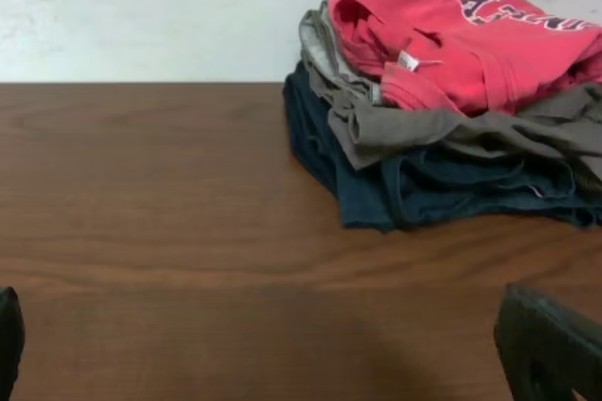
The forward distance from the fingertips along the gripper's pointing direction to the grey garment at (580,127) is 10.1 inches.
The off-center distance of the red fabric at (502,54) from the gripper centerline is 6.8 inches right.
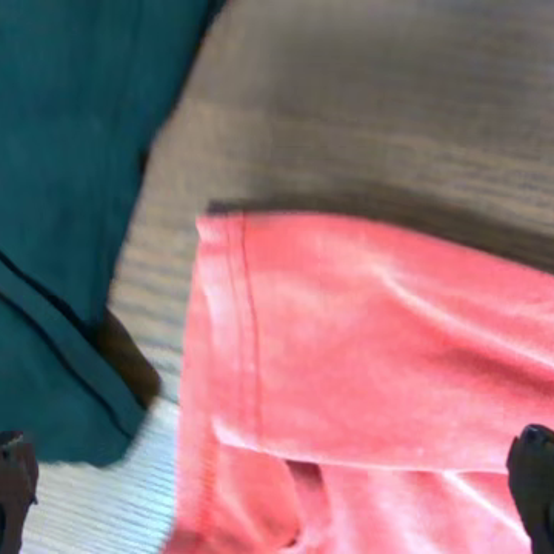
The forward distance from the fingertips along the gripper's pointing direction to the red fabric at (383,345) is 3.7 inches.
The off-center distance of the red fabric at (383,345) from the gripper centerline is 1.7 inches right.
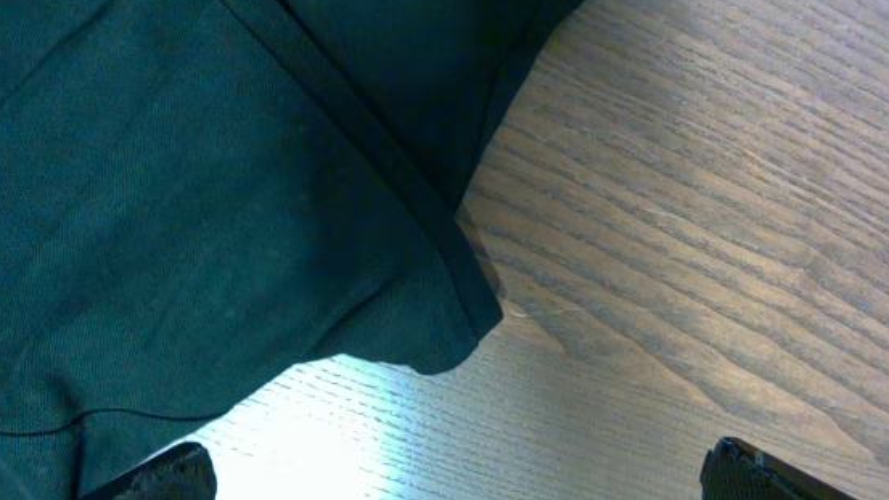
The forward distance from the fingertips along the gripper's pointing direction to the T-shirt at (211,145) is 4.4 inches.
The off-center distance of the T-shirt at (211,145) from the gripper centerline is 3.4 inches left.
